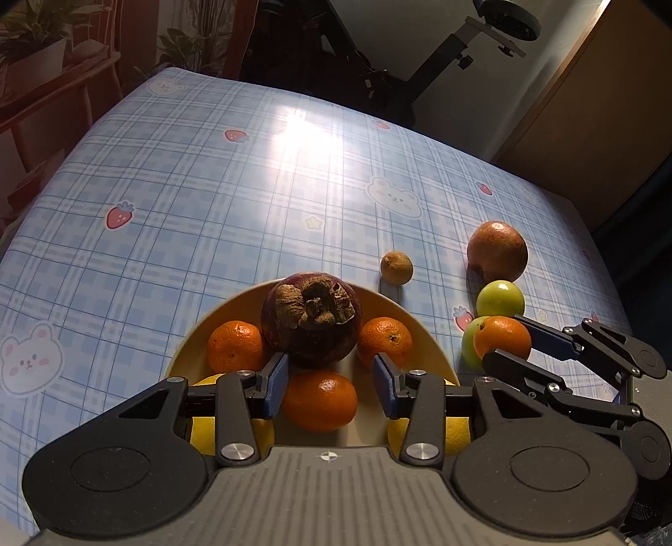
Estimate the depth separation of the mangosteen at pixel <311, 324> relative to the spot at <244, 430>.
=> 3.6 inches
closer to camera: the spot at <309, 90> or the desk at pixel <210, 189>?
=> the desk at pixel <210, 189>
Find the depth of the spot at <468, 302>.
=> 11.1 inches
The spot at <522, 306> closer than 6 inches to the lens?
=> no
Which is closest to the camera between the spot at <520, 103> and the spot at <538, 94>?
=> the spot at <538, 94>
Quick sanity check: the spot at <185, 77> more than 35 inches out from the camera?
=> no
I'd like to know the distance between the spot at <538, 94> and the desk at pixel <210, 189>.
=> 29.5 inches
